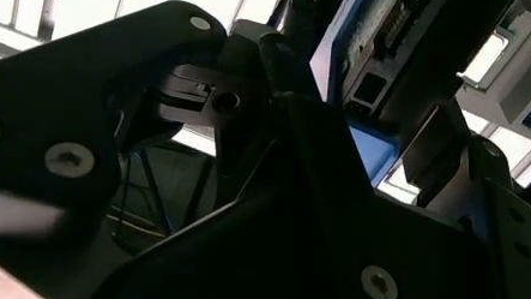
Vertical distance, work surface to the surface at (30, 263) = 21.9 cm
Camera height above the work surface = 25.6 cm
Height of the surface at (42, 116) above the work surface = 20.2 cm
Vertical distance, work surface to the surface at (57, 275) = 22.0 cm
